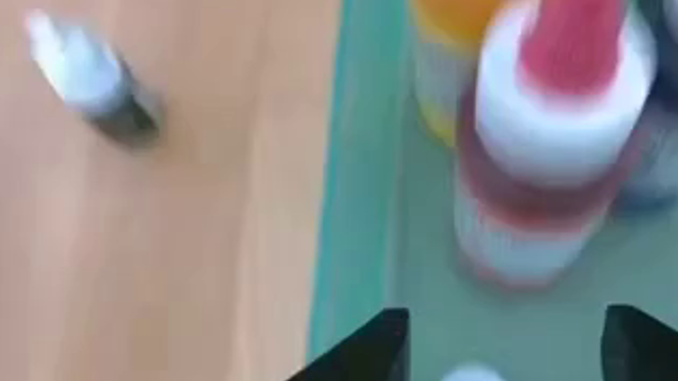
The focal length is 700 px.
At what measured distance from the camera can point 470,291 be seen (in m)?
0.191

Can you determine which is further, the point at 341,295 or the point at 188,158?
the point at 188,158

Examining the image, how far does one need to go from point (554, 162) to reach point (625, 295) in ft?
0.308

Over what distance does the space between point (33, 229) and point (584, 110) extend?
173 mm

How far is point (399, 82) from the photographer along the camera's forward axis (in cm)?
21.8

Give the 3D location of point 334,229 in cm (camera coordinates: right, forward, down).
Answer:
(-0.1, 20.4, 1.1)

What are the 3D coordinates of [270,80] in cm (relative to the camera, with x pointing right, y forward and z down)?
(-2.1, 22.6, -3.4)

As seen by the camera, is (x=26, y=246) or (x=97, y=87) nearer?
(x=97, y=87)

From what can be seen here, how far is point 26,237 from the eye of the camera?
0.219 meters

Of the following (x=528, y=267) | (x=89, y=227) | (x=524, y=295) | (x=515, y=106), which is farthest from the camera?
(x=89, y=227)

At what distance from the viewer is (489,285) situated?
7.51 inches

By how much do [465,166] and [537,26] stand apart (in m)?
0.037

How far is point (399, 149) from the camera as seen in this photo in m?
0.210

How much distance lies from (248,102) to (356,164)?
40 millimetres

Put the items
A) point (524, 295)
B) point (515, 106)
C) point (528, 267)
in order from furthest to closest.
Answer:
point (524, 295)
point (528, 267)
point (515, 106)

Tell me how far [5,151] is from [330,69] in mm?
102

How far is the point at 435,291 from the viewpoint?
193 millimetres

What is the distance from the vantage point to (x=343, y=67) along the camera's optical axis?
223mm

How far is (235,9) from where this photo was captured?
0.777 ft

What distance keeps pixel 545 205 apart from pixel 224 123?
125 millimetres

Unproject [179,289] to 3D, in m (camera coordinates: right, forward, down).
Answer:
(-0.044, 0.205, 0.028)

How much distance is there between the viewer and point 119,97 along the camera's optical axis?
0.204 meters
